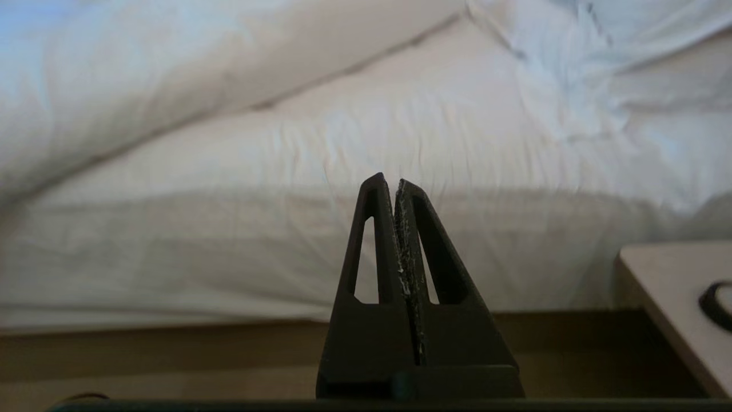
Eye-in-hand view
which nearer point <409, 29> vs point <445, 155>	Point <445, 155>.
point <381, 109> depth (from camera)	532 mm.
the bedside table at <675, 298> range from camera	378 mm.
